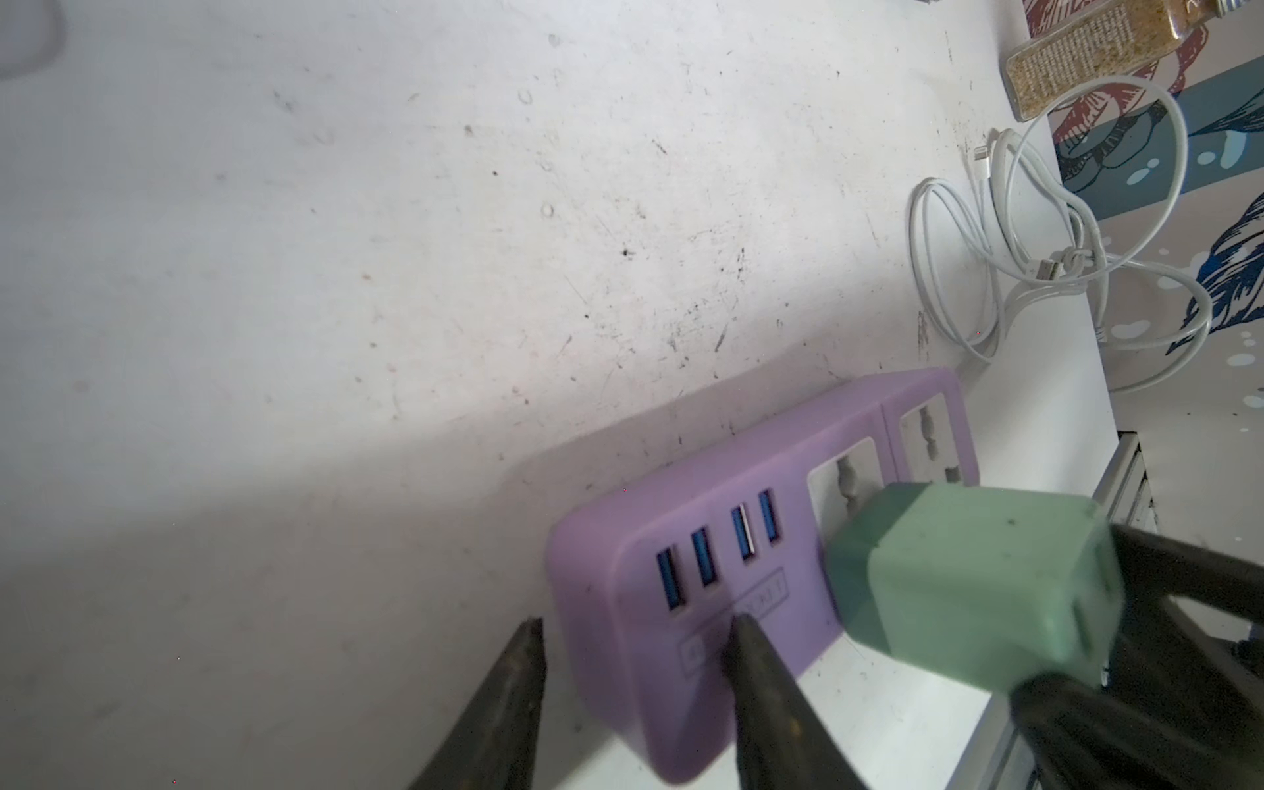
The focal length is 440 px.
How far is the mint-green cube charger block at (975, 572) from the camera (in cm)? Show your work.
True size ≈ 4.2 cm
Edges: (965, 681), (983, 487)
Size in the image = √((983 - 965)² + (681 - 487)²) = 195 px
Distance = focal length × true size / size in the image = 440 × 4.2 / 195 = 9.5 cm
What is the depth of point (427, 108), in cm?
10.2
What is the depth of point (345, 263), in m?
0.09
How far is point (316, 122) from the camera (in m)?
0.09
